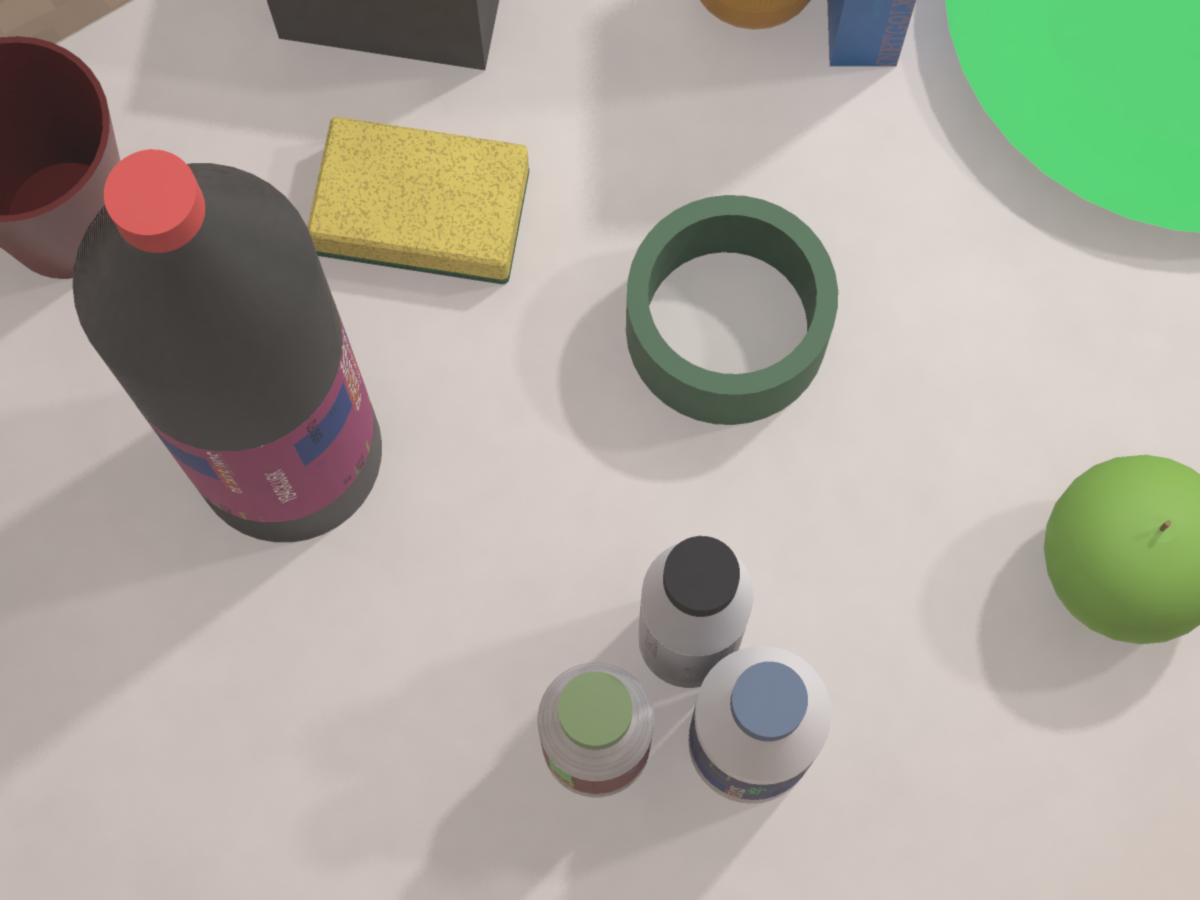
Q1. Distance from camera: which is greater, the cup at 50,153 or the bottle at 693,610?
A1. the cup

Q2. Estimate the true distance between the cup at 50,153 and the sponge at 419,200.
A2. 7.1 in

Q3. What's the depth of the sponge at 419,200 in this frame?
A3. 39.3 in

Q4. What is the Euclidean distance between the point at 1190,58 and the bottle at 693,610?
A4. 16.2 in

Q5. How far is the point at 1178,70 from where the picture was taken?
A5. 41.0 in

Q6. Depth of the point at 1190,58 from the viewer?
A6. 41.0 in

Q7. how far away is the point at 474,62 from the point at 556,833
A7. 14.6 in

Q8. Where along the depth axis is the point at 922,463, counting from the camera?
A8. 39.0 in

